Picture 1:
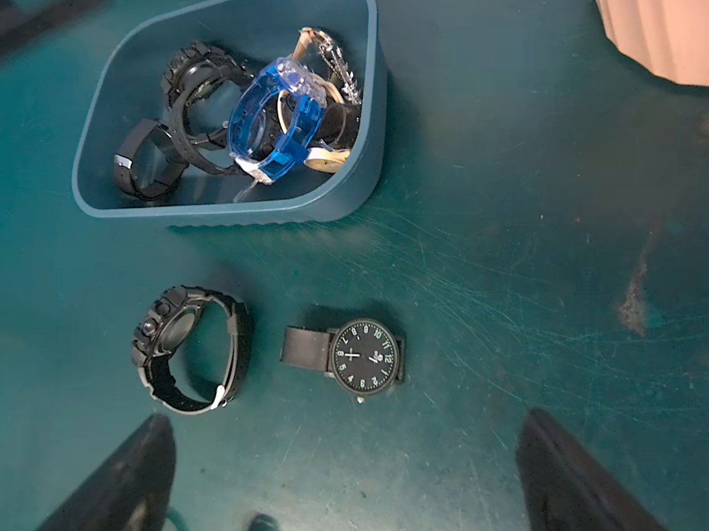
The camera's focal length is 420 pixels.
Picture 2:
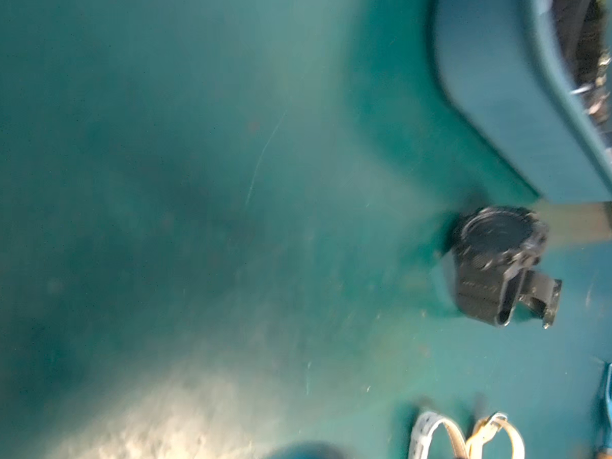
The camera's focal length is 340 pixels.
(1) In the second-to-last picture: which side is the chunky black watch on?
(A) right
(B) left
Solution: (B)
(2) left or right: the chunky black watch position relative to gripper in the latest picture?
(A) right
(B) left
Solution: (A)
